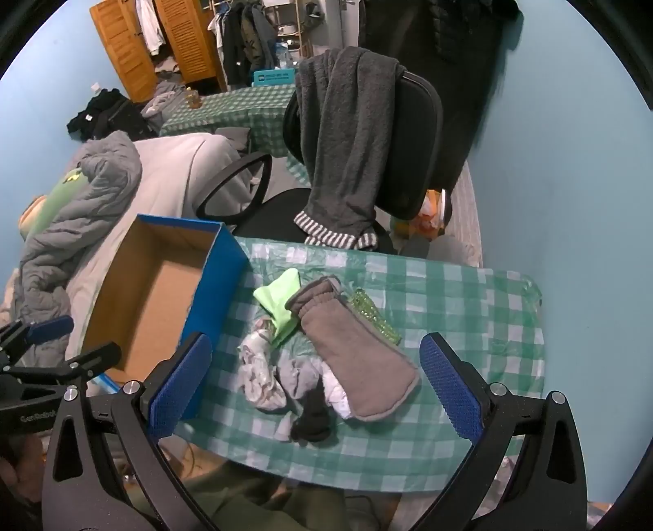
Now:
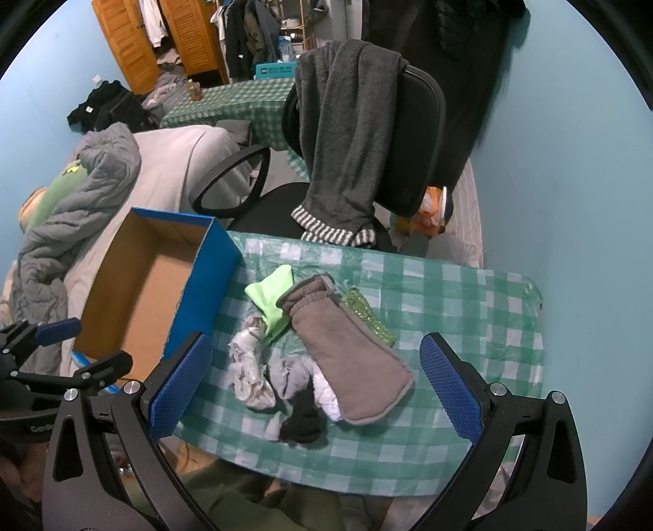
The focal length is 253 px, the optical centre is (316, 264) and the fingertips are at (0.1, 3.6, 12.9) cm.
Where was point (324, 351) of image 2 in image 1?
[332, 350]
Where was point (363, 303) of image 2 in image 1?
[368, 304]
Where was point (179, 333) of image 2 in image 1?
[185, 336]
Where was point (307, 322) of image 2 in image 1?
[315, 323]
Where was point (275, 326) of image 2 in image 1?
[283, 328]
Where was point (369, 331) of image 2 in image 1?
[375, 330]
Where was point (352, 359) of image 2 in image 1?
[359, 357]
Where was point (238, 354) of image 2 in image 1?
[248, 356]
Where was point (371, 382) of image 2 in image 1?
[378, 379]
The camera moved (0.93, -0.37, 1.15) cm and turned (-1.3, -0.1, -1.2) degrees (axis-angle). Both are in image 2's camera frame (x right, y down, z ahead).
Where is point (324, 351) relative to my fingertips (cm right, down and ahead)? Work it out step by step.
In image 1: (332, 350)
Lens distortion: small
With the camera's turn undone = (332, 350) rotated by (1.3, 0.1, 1.2) degrees = (331, 344)
Shift in x = 331 − 324 = 7 px, too small to triangulate
Depth by eye ≈ 28.5 cm
Right of the camera ≈ 0.9 cm
Down from the camera ≈ 10.2 cm
Offset = (right, down, depth) − fingertips = (0.9, 10.2, 28.5) − (0.1, 3.6, 12.9) = (0.8, 6.6, 15.6) cm
Between the fingers? no
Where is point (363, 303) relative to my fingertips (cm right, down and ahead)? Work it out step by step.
In image 1: (368, 304)
Lens distortion: small
With the camera's turn undone = (368, 304) rotated by (1.3, 0.1, 1.2) degrees = (367, 299)
Shift in x = 367 − 363 = 4 px, too small to triangulate
Depth by eye ≈ 35.5 cm
Right of the camera ≈ 6.7 cm
Down from the camera ≈ 5.6 cm
Offset = (right, down, depth) − fingertips = (6.7, 5.6, 35.5) − (0.1, 3.6, 12.9) = (6.6, 2.0, 22.6) cm
Between the fingers? no
